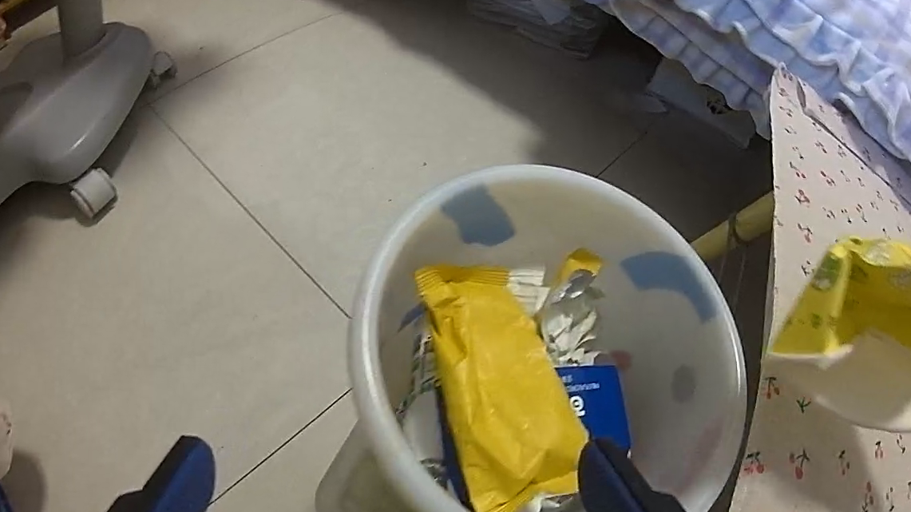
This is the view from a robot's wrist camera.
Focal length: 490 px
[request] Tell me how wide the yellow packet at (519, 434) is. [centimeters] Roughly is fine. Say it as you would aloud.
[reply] Five centimetres.
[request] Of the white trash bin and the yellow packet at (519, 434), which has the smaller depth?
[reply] The yellow packet.
